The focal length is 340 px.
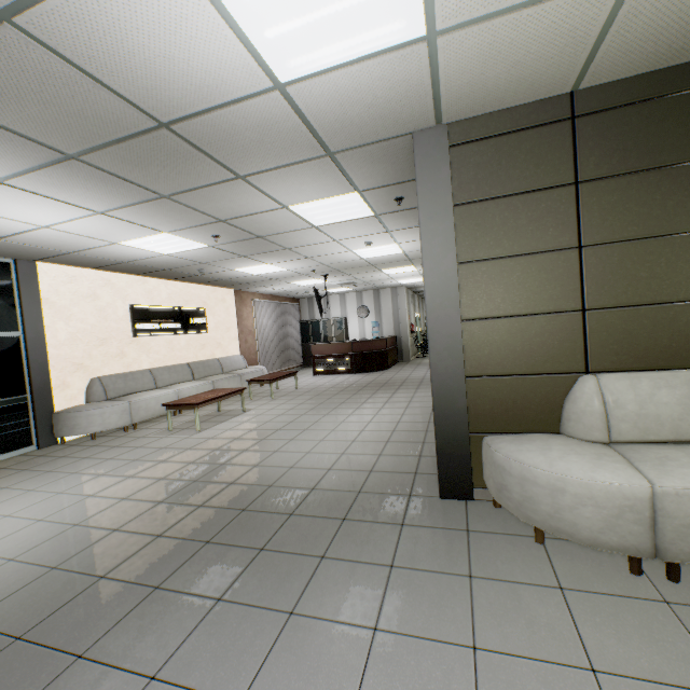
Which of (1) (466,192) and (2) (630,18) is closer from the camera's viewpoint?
(2) (630,18)

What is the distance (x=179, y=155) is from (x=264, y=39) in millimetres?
1528

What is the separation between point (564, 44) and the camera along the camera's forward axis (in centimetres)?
218

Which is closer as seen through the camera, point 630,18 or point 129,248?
point 630,18

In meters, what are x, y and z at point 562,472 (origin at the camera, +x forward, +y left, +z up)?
(2.22, -1.40, -0.82)

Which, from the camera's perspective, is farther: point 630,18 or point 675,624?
point 630,18

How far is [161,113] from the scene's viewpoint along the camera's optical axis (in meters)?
2.51

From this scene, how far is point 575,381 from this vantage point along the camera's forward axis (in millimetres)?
2801

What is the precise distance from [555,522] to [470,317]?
1614mm

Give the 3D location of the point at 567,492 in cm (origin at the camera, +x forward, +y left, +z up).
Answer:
(218, -141, -93)

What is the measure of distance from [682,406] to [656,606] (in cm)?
132

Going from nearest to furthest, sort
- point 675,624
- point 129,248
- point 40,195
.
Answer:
1. point 675,624
2. point 40,195
3. point 129,248

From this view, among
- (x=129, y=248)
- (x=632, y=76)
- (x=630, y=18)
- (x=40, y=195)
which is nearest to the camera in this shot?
(x=630, y=18)

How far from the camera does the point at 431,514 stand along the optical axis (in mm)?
2910

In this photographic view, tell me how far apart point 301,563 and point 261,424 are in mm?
4181

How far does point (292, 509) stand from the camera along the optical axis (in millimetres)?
3197

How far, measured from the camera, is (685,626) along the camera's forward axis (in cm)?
172

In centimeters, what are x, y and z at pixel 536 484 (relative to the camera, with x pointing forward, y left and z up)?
(233, -129, -94)

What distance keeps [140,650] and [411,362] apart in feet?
43.7

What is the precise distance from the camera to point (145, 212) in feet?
14.2

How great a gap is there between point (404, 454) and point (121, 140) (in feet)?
14.0

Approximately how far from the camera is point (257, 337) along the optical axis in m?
12.7

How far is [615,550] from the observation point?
208 cm
